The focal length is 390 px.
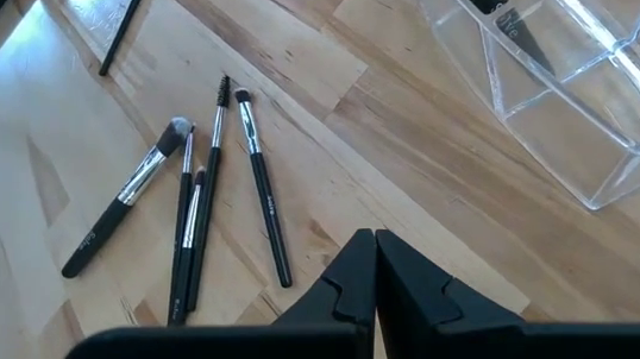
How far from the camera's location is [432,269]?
0.078 metres

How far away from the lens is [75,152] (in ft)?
1.132

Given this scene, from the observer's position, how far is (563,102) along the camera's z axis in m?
0.173

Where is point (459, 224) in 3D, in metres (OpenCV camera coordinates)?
(0.067, 0.021, 0.180)

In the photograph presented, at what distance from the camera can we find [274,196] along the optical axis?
0.235 m

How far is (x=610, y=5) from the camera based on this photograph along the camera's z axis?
0.571 feet

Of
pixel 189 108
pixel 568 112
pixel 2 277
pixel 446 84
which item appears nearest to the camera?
pixel 568 112

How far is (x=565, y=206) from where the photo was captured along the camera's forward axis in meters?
0.161

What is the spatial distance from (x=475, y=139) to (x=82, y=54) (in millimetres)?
380

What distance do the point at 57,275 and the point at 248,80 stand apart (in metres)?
0.214

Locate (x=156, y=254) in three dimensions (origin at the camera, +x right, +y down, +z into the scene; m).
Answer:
(-0.110, 0.051, 0.267)

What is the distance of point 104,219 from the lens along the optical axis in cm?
28.7

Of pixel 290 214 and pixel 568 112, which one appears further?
pixel 290 214

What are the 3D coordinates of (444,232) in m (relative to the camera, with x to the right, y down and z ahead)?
(0.060, 0.025, 0.183)

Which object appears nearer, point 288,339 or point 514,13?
point 288,339

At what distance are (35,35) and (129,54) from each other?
7.26 inches

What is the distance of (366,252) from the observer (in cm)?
8.8

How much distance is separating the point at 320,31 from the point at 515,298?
0.194m

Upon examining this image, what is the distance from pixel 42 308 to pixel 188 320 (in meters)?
0.151

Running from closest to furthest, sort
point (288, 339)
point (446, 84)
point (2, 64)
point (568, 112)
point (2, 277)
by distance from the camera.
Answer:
point (288, 339), point (568, 112), point (446, 84), point (2, 277), point (2, 64)

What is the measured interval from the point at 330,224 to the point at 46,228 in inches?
10.36

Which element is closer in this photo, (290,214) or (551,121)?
(551,121)

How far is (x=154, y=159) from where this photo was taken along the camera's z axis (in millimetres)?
281
